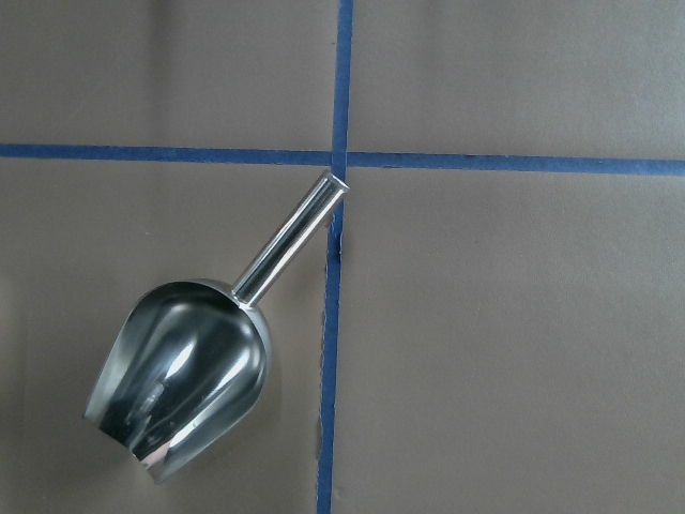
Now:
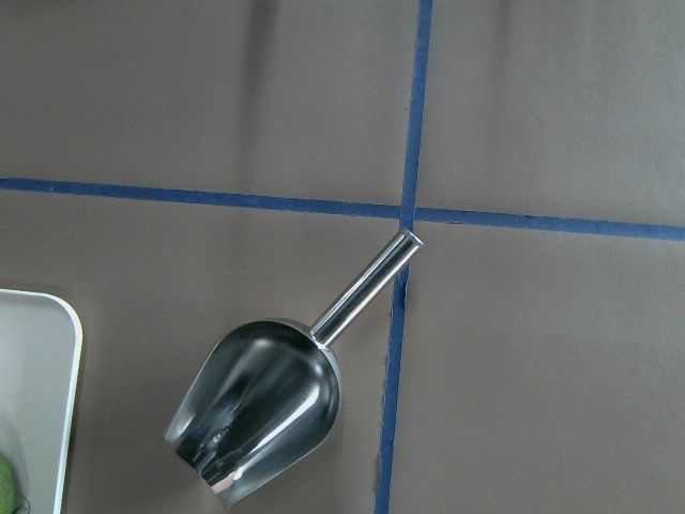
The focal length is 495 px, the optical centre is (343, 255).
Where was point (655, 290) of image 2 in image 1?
[604, 229]
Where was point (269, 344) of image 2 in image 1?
[189, 307]
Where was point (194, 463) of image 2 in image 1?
[121, 438]
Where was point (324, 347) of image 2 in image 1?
[248, 307]
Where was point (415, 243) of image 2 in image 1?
[339, 187]
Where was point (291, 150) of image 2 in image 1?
[209, 95]
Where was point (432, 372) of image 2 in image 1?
[373, 328]
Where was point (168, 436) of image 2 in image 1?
[89, 412]
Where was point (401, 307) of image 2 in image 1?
[337, 261]
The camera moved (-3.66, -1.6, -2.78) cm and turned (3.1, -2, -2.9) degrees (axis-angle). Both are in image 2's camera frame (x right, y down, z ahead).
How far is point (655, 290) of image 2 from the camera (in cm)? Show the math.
Match in image 1: (604, 229)
Lens distortion: small
With the camera's turn undone = (604, 229) rotated by (-3.1, 2, 2.9) degrees = (627, 269)
Shift in x = 627 − 655 = -28 px
Pixels from centre = 627 − 343 = 284 px
Depth = (focal length × move right − pixels from centre × move ahead) / shift = (495 × (-3.66) − 284 × (-2.78)) / (-28) = (-1811.7 − (-789.52)) / (-28) = -1022.18 / (-28) = 36.5 cm
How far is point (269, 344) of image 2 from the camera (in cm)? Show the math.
Match in image 1: (189, 307)
Lens distortion: small
With the camera's turn undone = (189, 307) rotated by (-3.1, 2, 2.9) degrees = (204, 326)
Shift in x = 204 − 269 = -65 px
Pixels from centre = 204 − 343 = -139 px
Depth = (focal length × move right − pixels from centre × move ahead) / shift = (495 × (-3.66) − (-139) × (-2.78)) / (-65) = (-1811.7 − 386.42) / (-65) = -2198.12 / (-65) = 33.8 cm
